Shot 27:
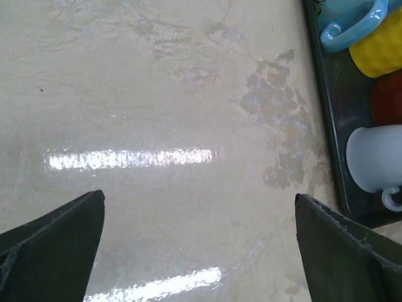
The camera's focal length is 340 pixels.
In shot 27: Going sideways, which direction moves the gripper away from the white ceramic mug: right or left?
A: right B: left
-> B
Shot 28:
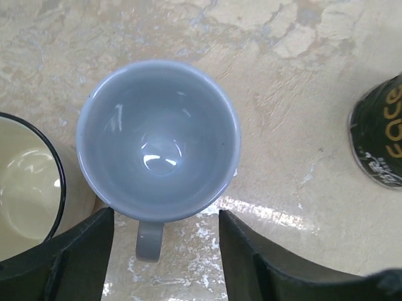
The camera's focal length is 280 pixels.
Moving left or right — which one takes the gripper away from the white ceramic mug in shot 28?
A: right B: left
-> A
